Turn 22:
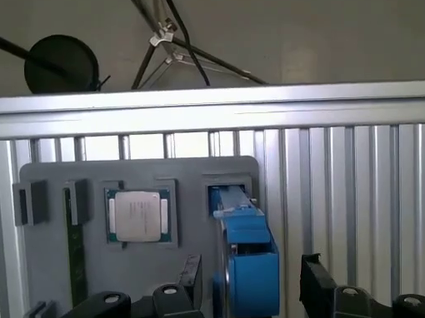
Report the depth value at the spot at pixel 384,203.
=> 28.9 cm
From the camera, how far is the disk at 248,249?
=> 14.1 cm
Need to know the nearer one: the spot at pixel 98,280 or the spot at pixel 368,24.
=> the spot at pixel 98,280
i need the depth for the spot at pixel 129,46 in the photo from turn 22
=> 109.3 cm
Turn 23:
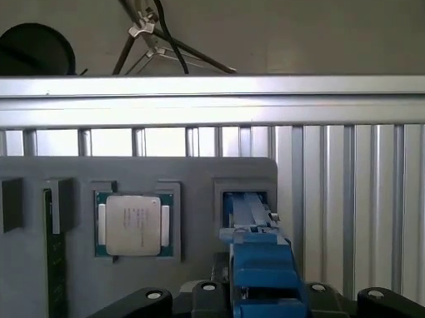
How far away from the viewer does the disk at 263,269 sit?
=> 10.9 cm
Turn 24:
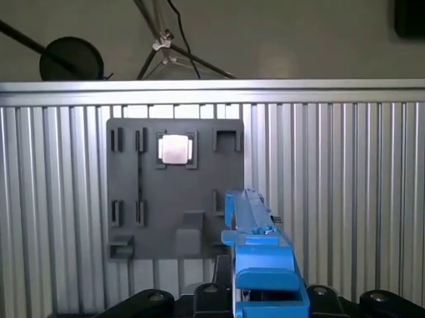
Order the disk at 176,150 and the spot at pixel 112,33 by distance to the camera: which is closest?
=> the disk at 176,150
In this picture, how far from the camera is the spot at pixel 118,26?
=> 129.6 cm
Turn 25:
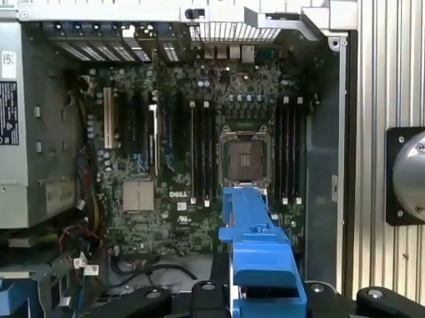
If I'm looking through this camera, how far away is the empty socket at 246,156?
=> 49.3 cm
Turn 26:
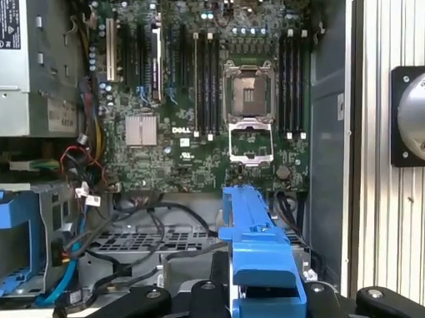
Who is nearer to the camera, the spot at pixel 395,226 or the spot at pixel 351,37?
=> the spot at pixel 351,37
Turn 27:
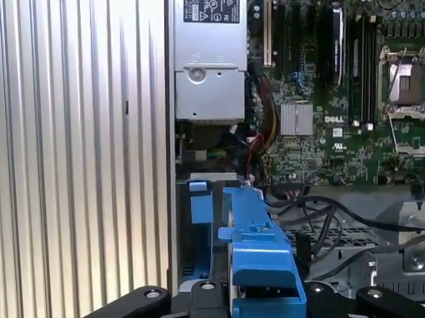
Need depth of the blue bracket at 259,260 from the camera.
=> 10.1 cm
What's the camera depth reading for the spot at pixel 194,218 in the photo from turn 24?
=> 45.8 cm
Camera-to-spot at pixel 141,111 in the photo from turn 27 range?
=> 48.0 cm
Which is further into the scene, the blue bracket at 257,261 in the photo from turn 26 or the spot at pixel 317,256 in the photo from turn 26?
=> the spot at pixel 317,256 in the photo from turn 26
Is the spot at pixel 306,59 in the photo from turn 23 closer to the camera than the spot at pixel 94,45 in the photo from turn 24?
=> yes
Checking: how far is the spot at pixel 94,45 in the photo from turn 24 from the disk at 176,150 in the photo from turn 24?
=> 99.9 cm
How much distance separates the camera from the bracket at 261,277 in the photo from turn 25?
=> 10.2 cm
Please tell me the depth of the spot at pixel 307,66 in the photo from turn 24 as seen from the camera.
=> 133.0 cm
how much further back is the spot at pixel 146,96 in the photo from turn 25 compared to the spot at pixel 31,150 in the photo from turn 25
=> 13.5 cm
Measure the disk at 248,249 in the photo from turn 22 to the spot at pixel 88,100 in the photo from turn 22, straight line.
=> 21.4 cm
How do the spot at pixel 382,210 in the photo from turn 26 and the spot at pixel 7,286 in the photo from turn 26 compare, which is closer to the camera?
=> the spot at pixel 7,286 in the photo from turn 26
